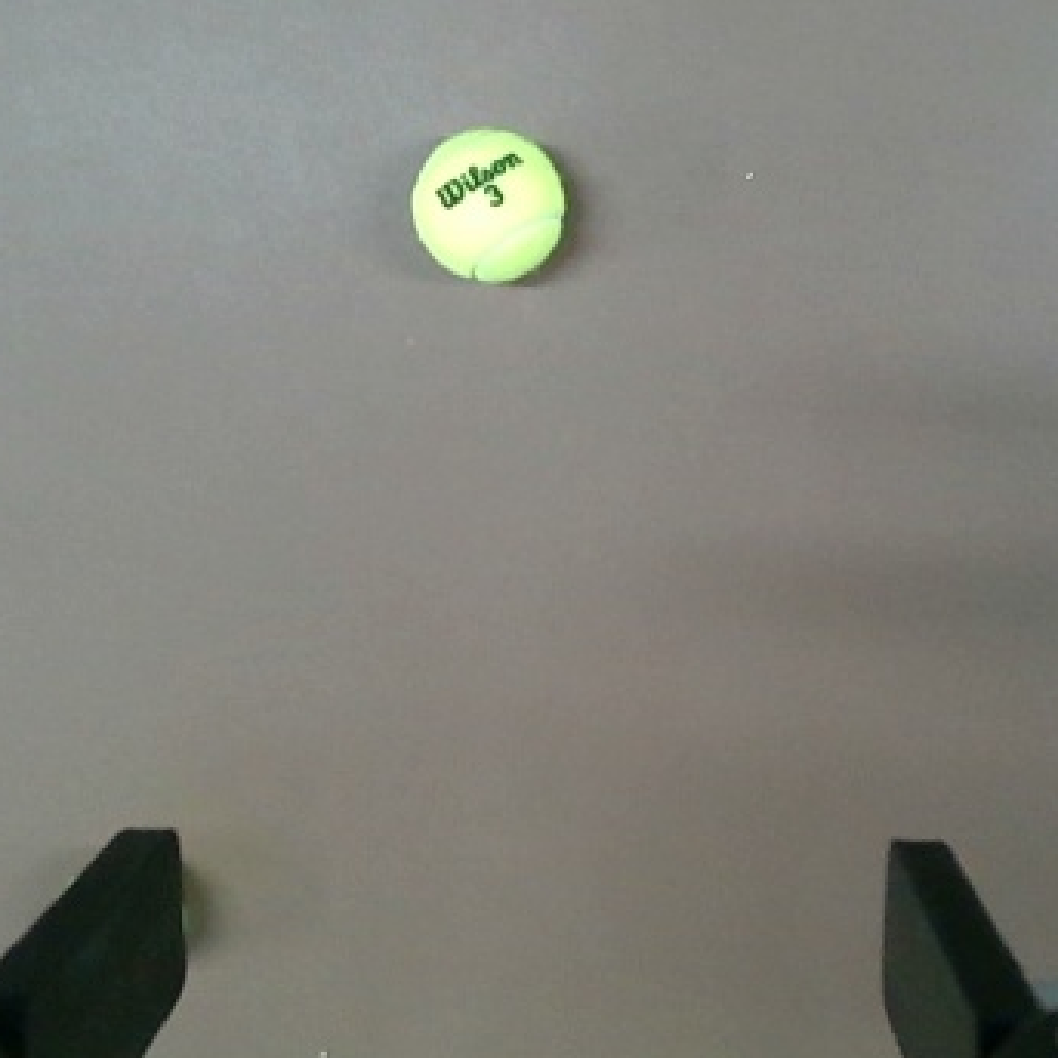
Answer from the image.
> Looking at the tennis ball, how wide is it? Reply in plain English.
Approximately 6.7 centimeters.
